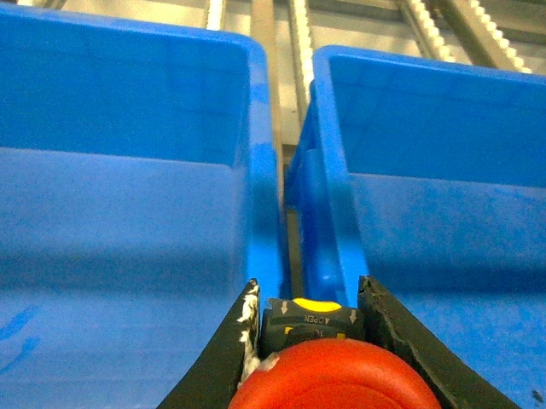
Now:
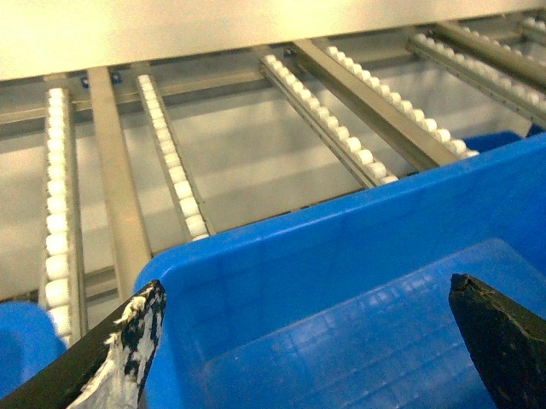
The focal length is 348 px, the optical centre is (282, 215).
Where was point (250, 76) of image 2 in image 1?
[385, 4]
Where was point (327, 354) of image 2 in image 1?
[388, 205]
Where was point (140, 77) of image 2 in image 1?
out of view
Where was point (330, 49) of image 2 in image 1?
[472, 2]
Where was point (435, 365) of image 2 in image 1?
[468, 245]
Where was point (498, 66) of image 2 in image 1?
out of view
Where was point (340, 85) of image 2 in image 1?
[467, 34]
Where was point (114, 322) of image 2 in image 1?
on the gripper
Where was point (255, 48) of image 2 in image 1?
out of view
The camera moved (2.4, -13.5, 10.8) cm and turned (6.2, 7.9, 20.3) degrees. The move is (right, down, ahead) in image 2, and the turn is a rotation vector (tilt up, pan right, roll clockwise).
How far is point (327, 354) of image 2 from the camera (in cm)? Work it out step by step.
Match in image 1: (388, 205)
Lens distortion: small
With the camera's turn undone = (388, 205) rotated by (-6.2, -7.9, -20.3) degrees = (335, 215)
Disparity in y = 215 - 354 = -139 px
Pixels from centre = 215 - 215 = 0 px
Depth = (focal length × move down - pixels from centre × move ahead) / disparity = (348 × (-13.5) - 0 × 10.8) / (-139) = (-4698 - 0) / (-139) = -4698 / (-139) = 33.8 cm
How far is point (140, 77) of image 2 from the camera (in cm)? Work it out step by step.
Match in image 1: out of view, so can't triangulate
Depth ≈ 69.2 cm
